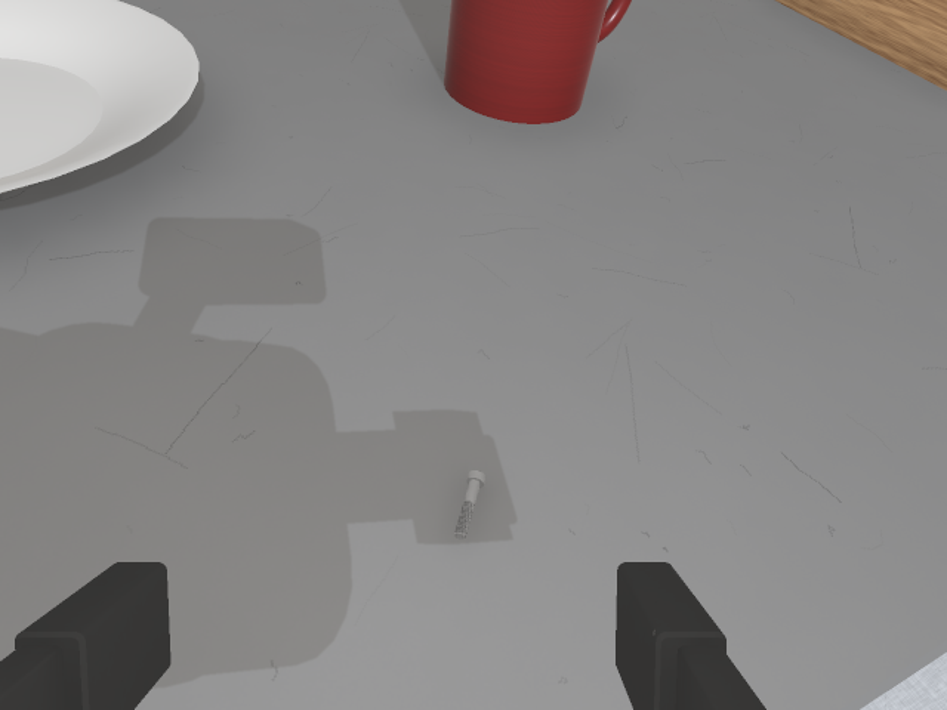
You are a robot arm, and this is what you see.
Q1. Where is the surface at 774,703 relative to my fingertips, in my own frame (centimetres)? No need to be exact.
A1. Right by 8 centimeters, then down by 4 centimeters, then forward by 4 centimeters

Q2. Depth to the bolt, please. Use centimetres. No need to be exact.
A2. 16 centimeters

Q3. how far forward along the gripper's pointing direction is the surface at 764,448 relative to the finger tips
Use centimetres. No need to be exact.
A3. 9 centimeters

